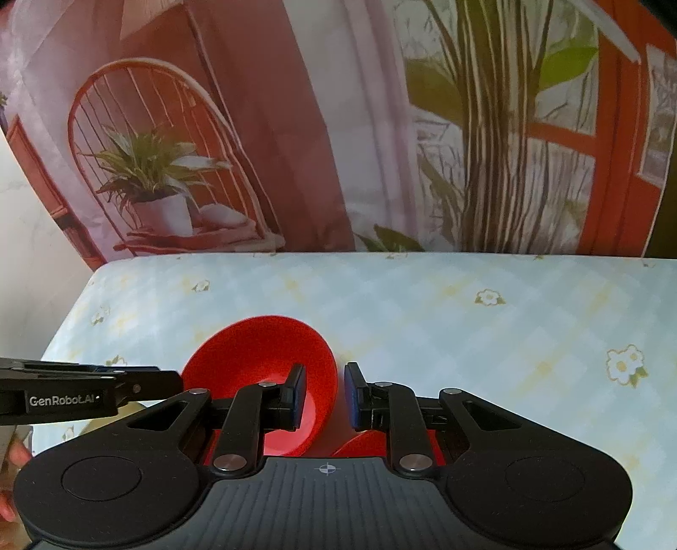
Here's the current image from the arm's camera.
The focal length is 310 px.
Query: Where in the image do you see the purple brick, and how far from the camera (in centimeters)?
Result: I can't find the purple brick in this picture.
Query: How far off is the printed backdrop at column 321, row 126 from whoever took this picture?
Result: 31.3 cm.
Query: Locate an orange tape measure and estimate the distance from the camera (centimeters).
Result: This photo doesn't show any orange tape measure.
